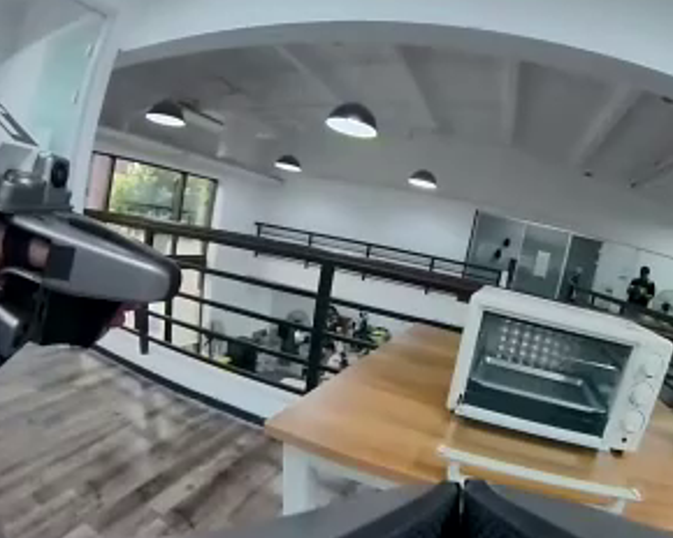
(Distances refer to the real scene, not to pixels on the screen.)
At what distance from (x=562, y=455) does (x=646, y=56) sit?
1.760m

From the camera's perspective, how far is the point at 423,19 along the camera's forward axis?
1.530 m

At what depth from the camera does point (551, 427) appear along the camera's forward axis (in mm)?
574

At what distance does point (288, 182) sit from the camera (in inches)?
265.63

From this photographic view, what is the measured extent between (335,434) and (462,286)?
3.581ft

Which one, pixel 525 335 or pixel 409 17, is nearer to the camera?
pixel 525 335

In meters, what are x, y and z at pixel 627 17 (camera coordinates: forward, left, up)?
(1.099, -1.222, 1.276)

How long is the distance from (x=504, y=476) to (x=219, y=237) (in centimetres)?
197.4

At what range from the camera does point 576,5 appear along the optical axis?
1206 mm

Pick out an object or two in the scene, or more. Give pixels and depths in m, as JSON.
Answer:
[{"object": "oven", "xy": [562, 374], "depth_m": 0.749}]

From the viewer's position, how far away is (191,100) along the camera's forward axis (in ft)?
17.871

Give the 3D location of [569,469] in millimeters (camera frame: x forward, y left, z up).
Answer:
(471, -398, -369)

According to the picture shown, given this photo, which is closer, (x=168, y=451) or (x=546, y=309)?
(x=546, y=309)

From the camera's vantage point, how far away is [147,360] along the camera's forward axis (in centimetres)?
239.6

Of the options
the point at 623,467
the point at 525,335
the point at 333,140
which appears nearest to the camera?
the point at 623,467

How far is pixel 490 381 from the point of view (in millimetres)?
679

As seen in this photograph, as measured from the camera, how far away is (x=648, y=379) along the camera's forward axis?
0.465 metres

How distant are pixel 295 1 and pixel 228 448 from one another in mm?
2372
